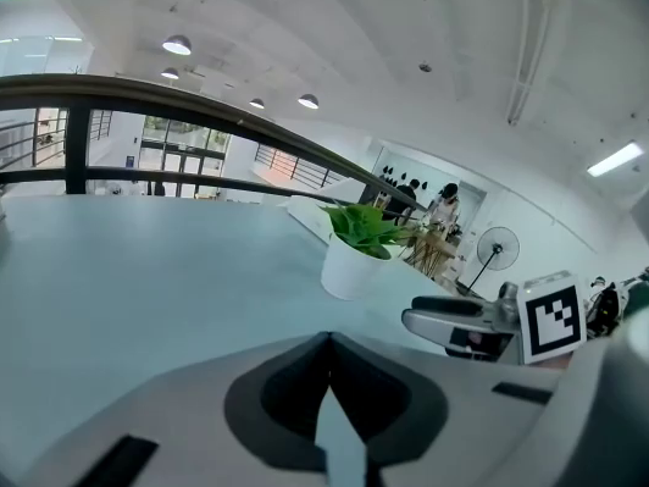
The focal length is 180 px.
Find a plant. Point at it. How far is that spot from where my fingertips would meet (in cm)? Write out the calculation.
Where the fingertips would meet: pixel (335, 325), depth ≈ 11.0 cm
Plant: pixel (358, 226), depth ≈ 27.5 cm
Ahead = object depth - fingertip depth = 27.5 - 11.0 = 16.5 cm
Right of the fingertips ≈ 4.5 cm
Down from the fingertips ≈ -7.5 cm
Straight-line distance = sqrt(ahead^2 + right^2 + down^2) = sqrt(16.5^2 + 4.5^2 + (-7.5)^2) = 18.7 cm
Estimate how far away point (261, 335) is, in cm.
18.4
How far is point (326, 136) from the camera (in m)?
4.979
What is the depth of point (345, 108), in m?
4.214
